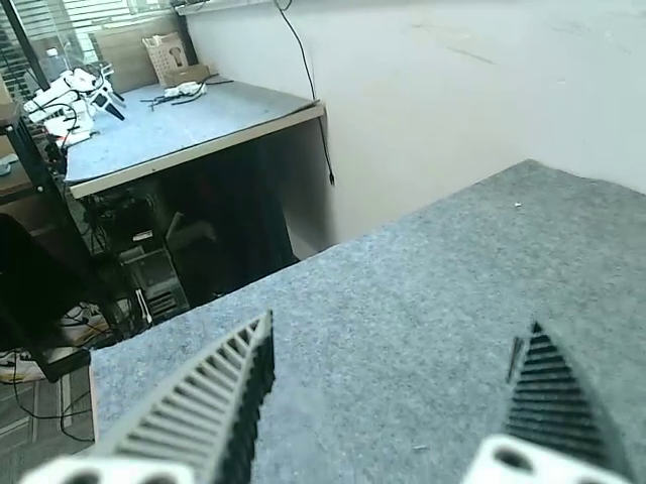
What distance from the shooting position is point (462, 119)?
723mm

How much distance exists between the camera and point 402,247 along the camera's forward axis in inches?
19.90

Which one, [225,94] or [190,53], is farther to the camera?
[190,53]

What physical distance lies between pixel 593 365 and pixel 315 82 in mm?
968

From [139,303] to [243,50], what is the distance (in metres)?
0.93

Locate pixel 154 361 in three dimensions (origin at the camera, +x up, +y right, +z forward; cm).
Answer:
(-11.1, -15.5, 42.5)

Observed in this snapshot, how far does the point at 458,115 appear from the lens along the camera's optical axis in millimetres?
729

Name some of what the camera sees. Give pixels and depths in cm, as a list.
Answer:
- desk [192, 115]: 130.7 cm

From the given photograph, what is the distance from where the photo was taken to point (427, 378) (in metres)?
0.35

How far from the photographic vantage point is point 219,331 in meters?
0.45

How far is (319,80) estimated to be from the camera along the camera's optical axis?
111.6cm

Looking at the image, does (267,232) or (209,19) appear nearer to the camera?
(267,232)

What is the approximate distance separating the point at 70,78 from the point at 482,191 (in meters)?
1.35

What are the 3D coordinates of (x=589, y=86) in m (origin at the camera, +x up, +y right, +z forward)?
(0.179, 0.308, 0.521)

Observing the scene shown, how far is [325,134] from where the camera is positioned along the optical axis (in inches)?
47.20

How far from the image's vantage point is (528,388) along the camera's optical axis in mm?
91

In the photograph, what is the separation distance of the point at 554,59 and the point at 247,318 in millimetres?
471

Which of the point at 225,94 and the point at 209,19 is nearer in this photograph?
the point at 225,94
